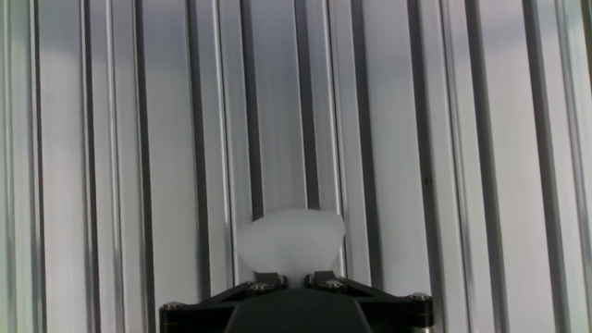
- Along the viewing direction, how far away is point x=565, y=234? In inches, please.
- Estimated at 11.1 inches.
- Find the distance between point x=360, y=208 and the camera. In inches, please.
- 11.4 inches or so.
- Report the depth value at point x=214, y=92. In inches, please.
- That's 11.8 inches.
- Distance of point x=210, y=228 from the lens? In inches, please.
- I'd say 11.6 inches.
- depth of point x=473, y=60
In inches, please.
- The depth is 11.5 inches.
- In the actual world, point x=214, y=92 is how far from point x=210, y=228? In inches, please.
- Around 3.8 inches, point to point.
